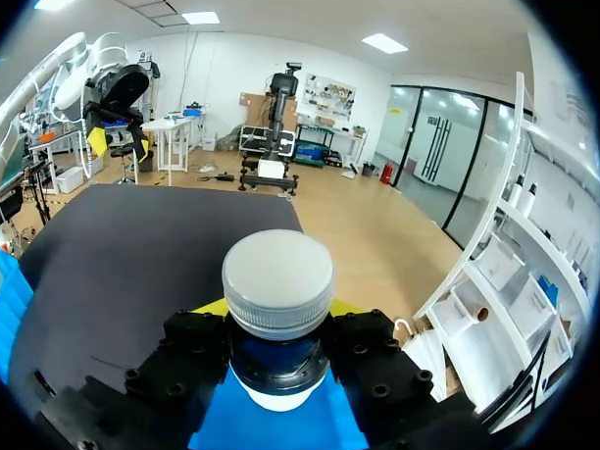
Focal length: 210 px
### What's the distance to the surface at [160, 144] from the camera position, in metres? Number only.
2.07

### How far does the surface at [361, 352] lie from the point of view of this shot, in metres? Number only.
0.06

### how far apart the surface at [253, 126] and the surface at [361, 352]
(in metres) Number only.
3.55

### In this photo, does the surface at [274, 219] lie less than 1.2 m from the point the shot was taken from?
yes

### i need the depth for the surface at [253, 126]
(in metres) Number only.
3.10

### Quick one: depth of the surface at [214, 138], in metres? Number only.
3.30

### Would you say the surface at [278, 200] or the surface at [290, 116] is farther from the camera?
surface at [290, 116]

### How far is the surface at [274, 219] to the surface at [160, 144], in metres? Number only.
2.54

